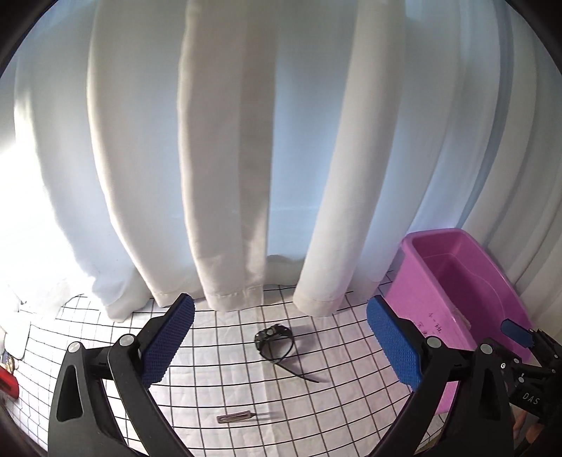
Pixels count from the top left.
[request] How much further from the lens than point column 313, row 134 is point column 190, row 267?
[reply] 8.0 cm
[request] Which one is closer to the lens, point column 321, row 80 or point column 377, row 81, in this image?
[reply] point column 377, row 81
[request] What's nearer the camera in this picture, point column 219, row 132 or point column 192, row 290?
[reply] point column 219, row 132
